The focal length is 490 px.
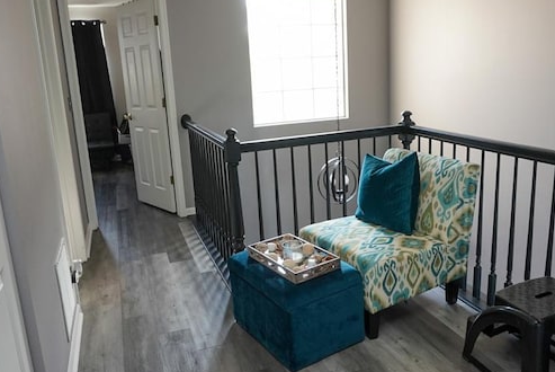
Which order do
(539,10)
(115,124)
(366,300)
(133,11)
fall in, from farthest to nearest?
(115,124) → (133,11) → (539,10) → (366,300)

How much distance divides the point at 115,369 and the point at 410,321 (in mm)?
1483

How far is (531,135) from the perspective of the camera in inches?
150

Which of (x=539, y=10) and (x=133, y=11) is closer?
(x=539, y=10)

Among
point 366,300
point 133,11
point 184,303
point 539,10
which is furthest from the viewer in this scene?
point 133,11

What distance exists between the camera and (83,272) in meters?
3.43

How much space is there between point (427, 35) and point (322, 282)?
138 inches

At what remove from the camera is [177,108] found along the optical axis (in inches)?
182

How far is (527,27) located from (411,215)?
84.9 inches

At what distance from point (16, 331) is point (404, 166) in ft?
6.21

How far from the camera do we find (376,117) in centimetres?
555

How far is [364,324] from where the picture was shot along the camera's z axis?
2.38 meters

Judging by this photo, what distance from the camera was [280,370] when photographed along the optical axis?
2.22 m

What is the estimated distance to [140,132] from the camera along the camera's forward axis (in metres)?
5.03

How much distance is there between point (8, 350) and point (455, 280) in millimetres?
2099

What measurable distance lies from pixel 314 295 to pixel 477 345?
83 centimetres

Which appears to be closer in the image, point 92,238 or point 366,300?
point 366,300

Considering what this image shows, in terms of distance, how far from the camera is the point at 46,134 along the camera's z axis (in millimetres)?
2435

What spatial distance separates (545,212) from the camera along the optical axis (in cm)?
376

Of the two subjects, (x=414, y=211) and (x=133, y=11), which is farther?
(x=133, y=11)

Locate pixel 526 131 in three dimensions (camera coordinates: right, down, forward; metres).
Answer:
(1.97, -0.43, 3.85)

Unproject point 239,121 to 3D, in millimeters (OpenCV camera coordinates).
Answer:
(-390, -660, 4929)

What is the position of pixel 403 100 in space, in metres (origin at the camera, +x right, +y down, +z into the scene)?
(1.39, -0.94, 5.34)
